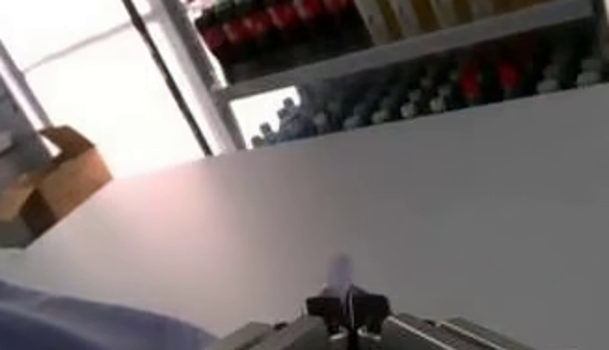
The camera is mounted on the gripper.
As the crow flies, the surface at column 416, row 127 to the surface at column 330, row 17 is 694 mm.
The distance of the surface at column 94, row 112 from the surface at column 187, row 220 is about 2469 mm.
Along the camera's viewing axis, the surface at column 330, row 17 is 1266 mm out.
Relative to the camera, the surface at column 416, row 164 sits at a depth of 563 mm.
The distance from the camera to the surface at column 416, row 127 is 631 mm.
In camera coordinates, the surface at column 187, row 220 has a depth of 691 mm.
